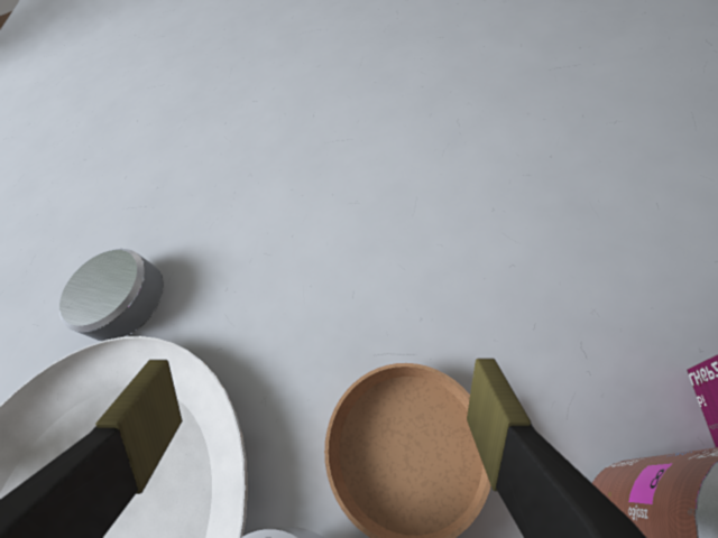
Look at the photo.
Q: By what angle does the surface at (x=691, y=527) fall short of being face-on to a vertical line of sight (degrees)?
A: 89°
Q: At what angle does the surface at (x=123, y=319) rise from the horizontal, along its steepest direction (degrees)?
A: 89°
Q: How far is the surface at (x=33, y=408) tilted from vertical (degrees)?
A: 66°
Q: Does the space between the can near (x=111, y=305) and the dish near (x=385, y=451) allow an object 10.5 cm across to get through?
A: yes
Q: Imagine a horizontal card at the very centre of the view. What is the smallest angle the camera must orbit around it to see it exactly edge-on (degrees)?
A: 58°
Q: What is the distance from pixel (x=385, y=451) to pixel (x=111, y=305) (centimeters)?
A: 25.9 cm
